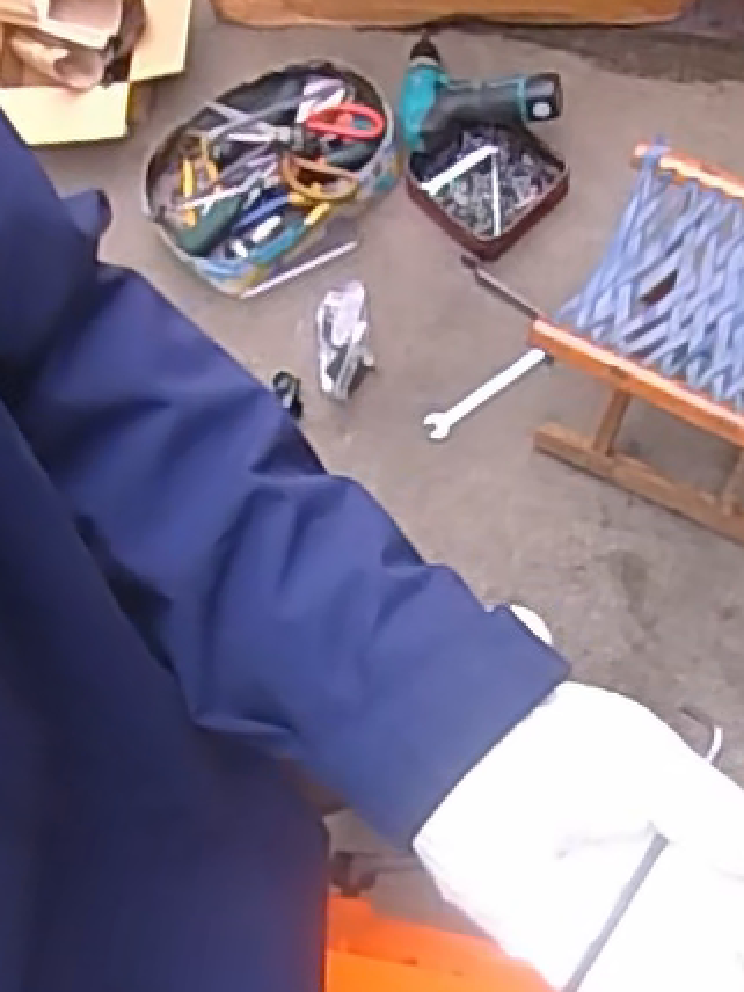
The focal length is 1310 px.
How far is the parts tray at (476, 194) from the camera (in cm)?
164.4
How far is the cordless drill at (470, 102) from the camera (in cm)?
163.6
